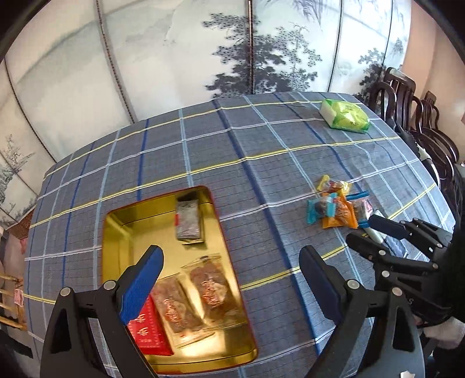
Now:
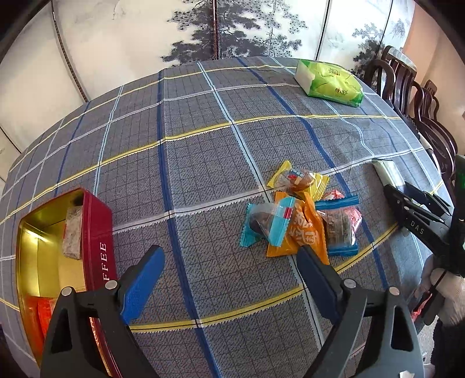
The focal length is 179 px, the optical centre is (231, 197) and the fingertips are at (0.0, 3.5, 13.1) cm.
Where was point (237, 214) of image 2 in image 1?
[303, 206]
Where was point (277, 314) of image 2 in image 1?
[333, 262]
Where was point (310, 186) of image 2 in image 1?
[341, 188]
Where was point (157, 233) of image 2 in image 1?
[257, 219]
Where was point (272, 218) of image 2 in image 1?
[327, 204]
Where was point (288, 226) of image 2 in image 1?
[335, 208]
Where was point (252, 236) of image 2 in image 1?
[313, 217]
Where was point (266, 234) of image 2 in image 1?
[325, 212]
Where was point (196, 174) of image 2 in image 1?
[274, 182]
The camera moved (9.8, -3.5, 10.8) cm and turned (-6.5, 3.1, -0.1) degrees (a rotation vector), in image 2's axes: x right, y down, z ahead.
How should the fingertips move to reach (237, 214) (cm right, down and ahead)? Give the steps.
Same point in image 1: (303, 206)
Lens distortion: too large to triangulate
Estimated depth ~ 17.6 cm
Right of the camera = (x - centre x) * depth / focal length = (237 - 231) * 17.6 / 179 = 0.6 cm
Down from the camera = (y - centre y) * depth / focal length = (214 - 197) * 17.6 / 179 = 1.7 cm
From the fingertips = (right, down, depth) - fingertips = (0.6, 1.7, 17.6) - (0.0, 3.5, 13.1) = (0.6, -1.8, 4.5) cm
Between the fingers? no
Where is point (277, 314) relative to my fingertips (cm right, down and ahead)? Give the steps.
Same point in image 1: (333, 262)
Lens distortion: too large to triangulate
Estimated depth ~ 13.2 cm
Right of the camera ~ 4.1 cm
Down from the camera ~ 10.4 cm
From the fingertips = (right, down, depth) - fingertips = (4.1, 10.4, 13.2) - (0.0, 3.5, 13.1) = (4.1, 6.9, 0.1) cm
Between the fingers? no
